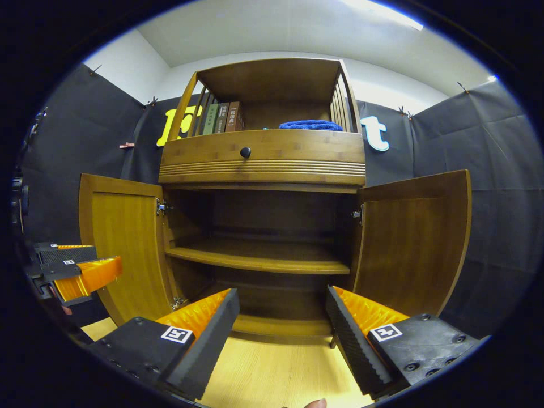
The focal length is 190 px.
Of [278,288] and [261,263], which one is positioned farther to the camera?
[278,288]

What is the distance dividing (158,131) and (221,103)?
51.7cm

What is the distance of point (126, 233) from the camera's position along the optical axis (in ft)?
1.005

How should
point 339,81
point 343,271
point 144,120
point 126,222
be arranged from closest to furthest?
1. point 126,222
2. point 343,271
3. point 339,81
4. point 144,120

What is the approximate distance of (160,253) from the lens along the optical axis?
1.395 feet

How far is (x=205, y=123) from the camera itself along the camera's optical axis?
0.661 metres

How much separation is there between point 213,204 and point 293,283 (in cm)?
53.5

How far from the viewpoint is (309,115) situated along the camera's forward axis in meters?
0.791

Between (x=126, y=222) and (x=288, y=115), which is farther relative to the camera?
(x=288, y=115)

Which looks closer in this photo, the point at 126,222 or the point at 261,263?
the point at 126,222

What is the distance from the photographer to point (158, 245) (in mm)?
422

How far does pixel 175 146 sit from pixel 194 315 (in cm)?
50.1

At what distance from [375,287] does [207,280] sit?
0.672 m

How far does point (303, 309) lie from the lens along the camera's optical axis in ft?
1.892

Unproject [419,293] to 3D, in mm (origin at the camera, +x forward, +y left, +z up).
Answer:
(152, -195, -135)

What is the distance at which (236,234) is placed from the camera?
0.778 m

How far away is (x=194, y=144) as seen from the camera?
43.7cm

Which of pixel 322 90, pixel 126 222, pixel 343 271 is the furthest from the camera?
pixel 322 90

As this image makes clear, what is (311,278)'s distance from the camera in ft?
2.397

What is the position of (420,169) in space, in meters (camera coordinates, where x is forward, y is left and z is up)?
(0.861, -0.944, 0.264)

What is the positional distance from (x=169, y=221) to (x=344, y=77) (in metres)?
0.772

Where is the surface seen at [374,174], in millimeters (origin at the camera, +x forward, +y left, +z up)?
(925, -595, 201)

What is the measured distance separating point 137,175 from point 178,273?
0.758 metres
